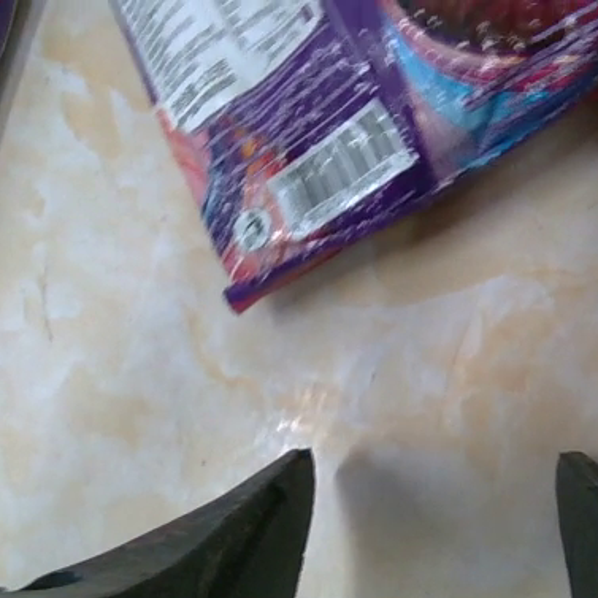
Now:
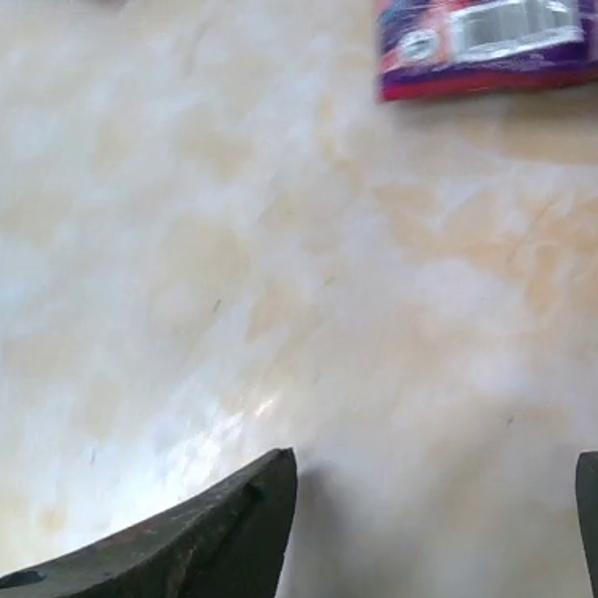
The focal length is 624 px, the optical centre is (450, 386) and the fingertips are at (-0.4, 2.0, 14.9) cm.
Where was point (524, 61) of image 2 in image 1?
[368, 213]
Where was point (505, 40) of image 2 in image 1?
[337, 192]
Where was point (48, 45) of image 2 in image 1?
out of view
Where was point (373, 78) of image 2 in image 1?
[223, 290]
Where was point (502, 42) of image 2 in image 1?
[334, 195]
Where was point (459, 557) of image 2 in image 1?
out of view
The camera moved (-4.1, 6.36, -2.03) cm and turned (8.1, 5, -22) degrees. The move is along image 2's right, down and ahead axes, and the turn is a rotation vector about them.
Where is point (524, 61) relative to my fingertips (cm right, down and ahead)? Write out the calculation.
Same point in image 1: (368, 213)
Lens distortion: small
Corrected for the turn = (368, 213) rotated by (-8.1, -5, 22) degrees = (370, 274)
Disparity in y = 274 - 61 = 213 px
Pixels from centre = 274 - 386 = -112 px
Depth = (focal length · move down - pixels from centre · move ahead) / disparity = (624 · 6.36 - (-112) · (-2.03)) / 213 = (3968.64 - 227.36) / 213 = 3741.28 / 213 = 17.6 cm
Right of the camera = (x - centre x) · depth / focal length = (524 - 450) · 17.6 / 624 = 2.1 cm
Down from the camera = (y - centre y) · depth / focal length = (61 - 386) · 17.6 / 624 = -9.2 cm
Offset = (right, down, depth) - fingertips = (2.1, -9.2, 17.6) - (-0.4, 2.0, 14.9) = (2.5, -11.2, 2.7) cm
Would closing now pinch that exact spot? no
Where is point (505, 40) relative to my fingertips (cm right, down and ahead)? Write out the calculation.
Same point in image 1: (337, 192)
Lens distortion: small
Corrected for the turn = (337, 192) rotated by (-8.1, -5, 22) degrees = (350, 244)
Disparity in y = 244 - 40 = 204 px
Pixels from centre = 244 - 386 = -142 px
Depth = (focal length · move down - pixels from centre · move ahead) / disparity = (624 · 6.36 - (-142) · (-2.03)) / 204 = (3968.64 - 288.26) / 204 = 3680.38 / 204 = 18.0 cm
Right of the camera = (x - centre x) · depth / focal length = (505 - 450) · 18.0 / 624 = 1.6 cm
Down from the camera = (y - centre y) · depth / focal length = (40 - 386) · 18.0 / 624 = -10.0 cm
Offset = (right, down, depth) - fingertips = (1.6, -10.0, 18.0) - (-0.4, 2.0, 14.9) = (2.0, -12.0, 3.1) cm
Would closing now pinch that exact spot? no
